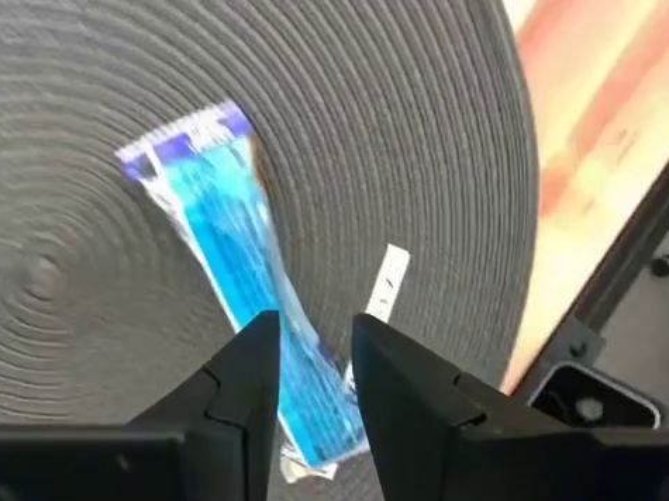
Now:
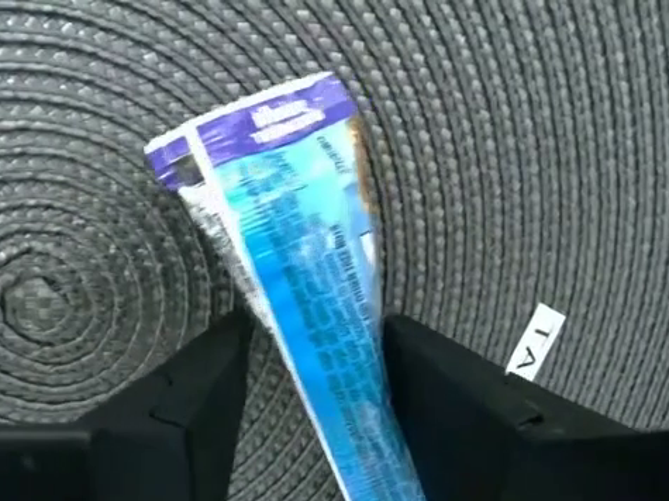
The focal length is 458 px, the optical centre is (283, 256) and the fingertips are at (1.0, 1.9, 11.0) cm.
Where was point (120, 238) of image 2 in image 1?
[101, 222]
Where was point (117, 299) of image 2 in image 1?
[98, 267]
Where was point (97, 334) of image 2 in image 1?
[87, 292]
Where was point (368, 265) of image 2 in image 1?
[266, 232]
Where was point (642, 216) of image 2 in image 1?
[453, 180]
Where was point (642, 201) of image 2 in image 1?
[451, 171]
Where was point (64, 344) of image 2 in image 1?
[64, 300]
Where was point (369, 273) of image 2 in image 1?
[268, 237]
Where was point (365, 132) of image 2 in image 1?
[258, 144]
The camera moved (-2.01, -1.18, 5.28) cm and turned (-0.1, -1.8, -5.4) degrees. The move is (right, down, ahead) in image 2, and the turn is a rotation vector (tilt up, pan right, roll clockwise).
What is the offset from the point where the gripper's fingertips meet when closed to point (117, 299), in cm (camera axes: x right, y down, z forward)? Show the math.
In image 1: (98, 267)
Lens distortion: small
Corrected for the turn = (98, 267) rotated by (0.1, 1.8, 5.4) degrees = (114, 249)
Shift in y = 249 - 299 = -50 px
Pixels from centre = 249 - 256 = -7 px
Depth = (focal length · move down - pixels from centre · move ahead) / shift = (458 · (-1.18) - (-7) · 5.28) / (-50) = (-540.44 - (-36.96)) / (-50) = -503.48 / (-50) = 10.1 cm
Right of the camera = (x - centre x) · depth / focal length = (117 - 283) · 10.1 / 458 = -3.7 cm
Down from the camera = (y - centre y) · depth / focal length = (299 - 256) · 10.1 / 458 = 0.9 cm
From the fingertips = (right, down, depth) - fingertips = (-3.7, 0.9, 10.1) - (1.0, 1.9, 11.0) = (-4.7, -1.0, -0.9) cm
Between the fingers? maybe
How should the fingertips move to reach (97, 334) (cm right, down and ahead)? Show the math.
In image 1: (87, 292)
Lens distortion: small
Corrected for the turn = (87, 292) rotated by (0.1, 1.8, 5.4) degrees = (101, 273)
Shift in y = 273 - 334 = -61 px
Pixels from centre = 273 - 256 = 17 px
Depth = (focal length · move down - pixels from centre · move ahead) / shift = (458 · (-1.18) - 17 · 5.28) / (-61) = (-540.44 - 89.76) / (-61) = -630.2 / (-61) = 10.3 cm
Right of the camera = (x - centre x) · depth / focal length = (97 - 283) · 10.3 / 458 = -4.2 cm
Down from the camera = (y - centre y) · depth / focal length = (334 - 256) · 10.3 / 458 = 1.8 cm
From the fingertips = (right, down, depth) - fingertips = (-4.2, 1.8, 10.3) - (1.0, 1.9, 11.0) = (-5.2, -0.1, -0.7) cm
Between the fingers? no
